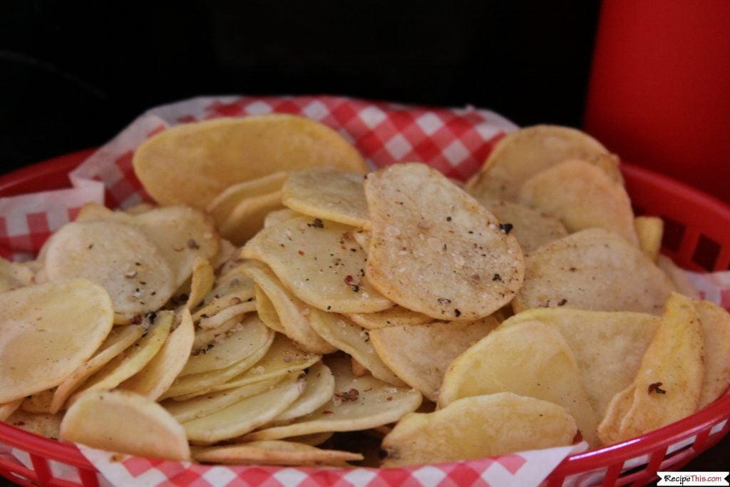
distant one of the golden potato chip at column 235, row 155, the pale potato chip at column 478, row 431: The golden potato chip.
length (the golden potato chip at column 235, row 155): 0.071 m.
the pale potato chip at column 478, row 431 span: 0.049 m.
